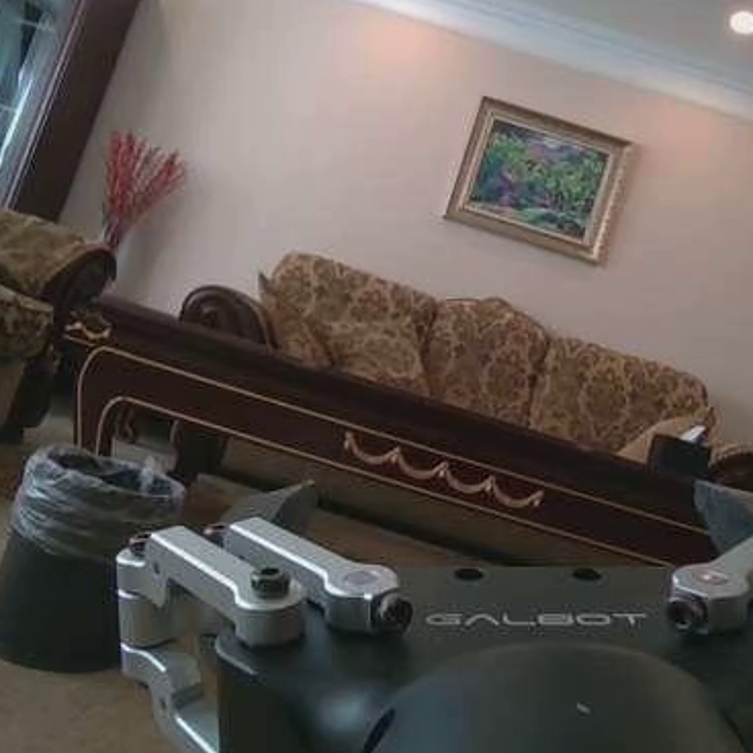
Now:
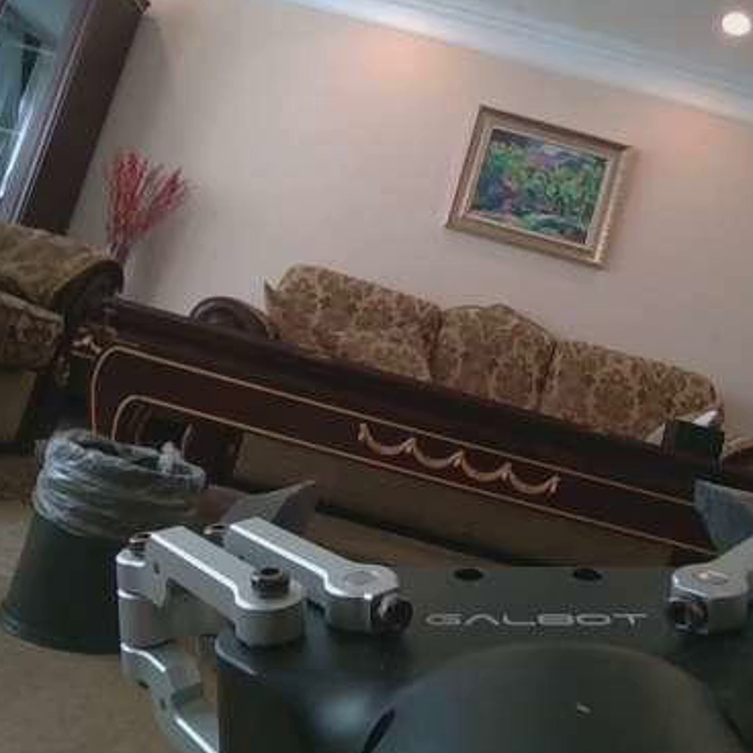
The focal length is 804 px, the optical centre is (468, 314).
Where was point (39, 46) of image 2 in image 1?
[39, 18]
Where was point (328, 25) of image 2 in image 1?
[331, 8]
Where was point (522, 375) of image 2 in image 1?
[515, 371]
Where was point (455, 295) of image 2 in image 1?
[450, 287]
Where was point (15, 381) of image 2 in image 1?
[4, 371]
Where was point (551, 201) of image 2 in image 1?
[550, 195]
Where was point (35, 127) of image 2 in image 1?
[33, 103]
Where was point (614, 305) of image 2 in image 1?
[610, 302]
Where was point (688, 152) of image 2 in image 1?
[690, 150]
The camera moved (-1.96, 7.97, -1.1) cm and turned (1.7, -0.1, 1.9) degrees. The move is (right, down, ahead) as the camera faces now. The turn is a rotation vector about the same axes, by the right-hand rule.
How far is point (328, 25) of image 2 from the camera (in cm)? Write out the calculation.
Match in image 1: (331, 8)
Lens distortion: small
Corrected for the turn = (331, 8) rotated by (-1.7, 0.1, -1.9) degrees = (324, 40)
Parallax in y = 40 - 25 = 15 px
Pixels from centre = 40 - 314 = -274 px
Depth = (focal length * move down - pixels from centre * move ahead) / parallax = (804 * 7.97 - (-274) * (-1.1)) / 15 = (6407.88 - 301.4) / 15 = 6106.48 / 15 = 407.1 cm
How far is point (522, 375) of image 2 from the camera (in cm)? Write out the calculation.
Match in image 1: (515, 371)
Lens distortion: small
Corrected for the turn = (515, 371) rotated by (-1.7, 0.1, -1.9) degrees = (519, 393)
Parallax in y = 393 - 375 = 18 px
Pixels from centre = 393 - 314 = 79 px
Depth = (focal length * move down - pixels from centre * move ahead) / parallax = (804 * 7.97 - 79 * (-1.1)) / 18 = (6407.88 - (-86.9)) / 18 = 6494.78 / 18 = 360.8 cm
